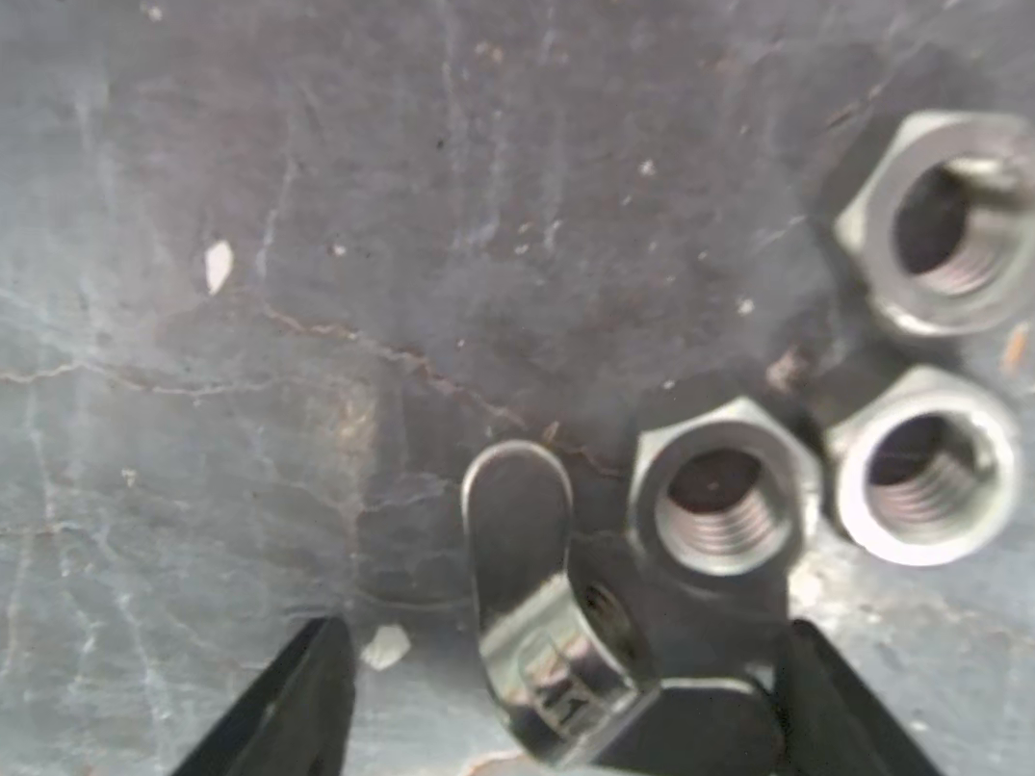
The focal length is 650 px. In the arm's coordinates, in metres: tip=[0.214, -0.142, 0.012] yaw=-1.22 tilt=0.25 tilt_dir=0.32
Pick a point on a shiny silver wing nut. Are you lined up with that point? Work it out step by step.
Shiny silver wing nut: at (556, 664)
Where the gripper would land: (550, 660)
Error right in the picture: about 0.001 m
Error up in the picture: about 0.006 m
Picture right, in the arm's axes = (cos(yaw), sin(yaw)) = (cos(-1.22), sin(-1.22)) = (0.344, -0.939)
Picture up, in the arm's axes = (-sin(yaw), cos(yaw)) = (0.939, 0.344)
Move = error right * picture right + error up * picture up = 0.001 * (0.344, -0.939) + 0.006 * (0.939, 0.344) = (0.006, 0.001) m
New position = tip + move = (0.214, -0.142) + (0.006, 0.001) = (0.220, -0.141) m
Distance to move = sqrt(0.006^2 + 0.001^2) = 0.006 m
Lined up (within 0.02 m)? 0.006 < 0.02, so yes
